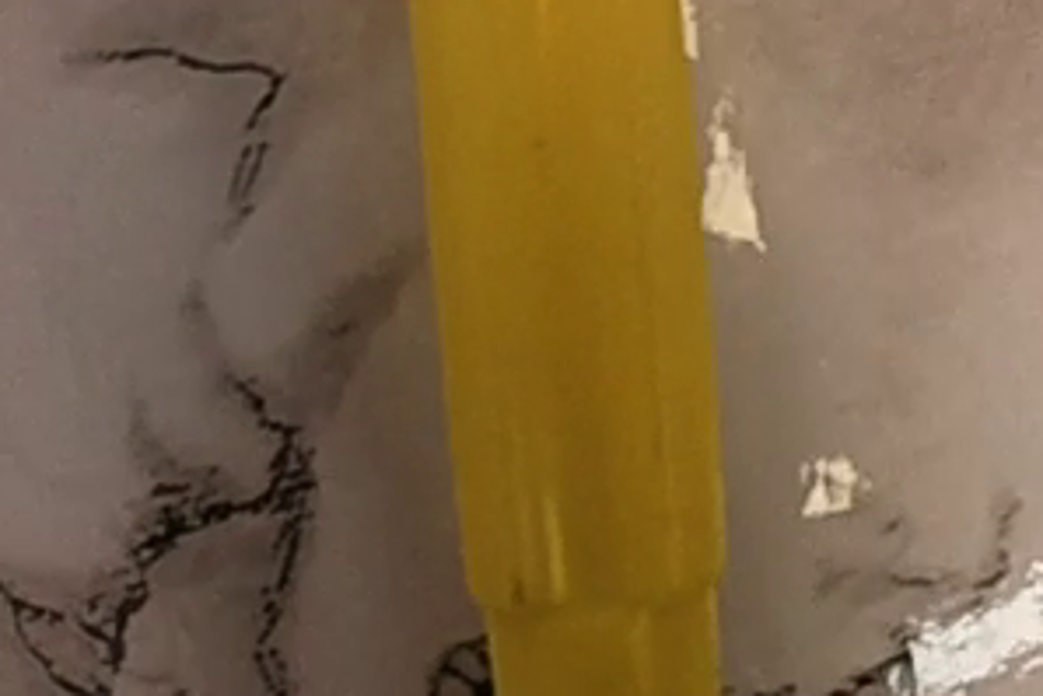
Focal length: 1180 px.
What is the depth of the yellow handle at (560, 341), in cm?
7.2
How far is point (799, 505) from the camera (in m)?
0.089
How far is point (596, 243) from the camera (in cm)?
6.9
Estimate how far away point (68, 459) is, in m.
0.087
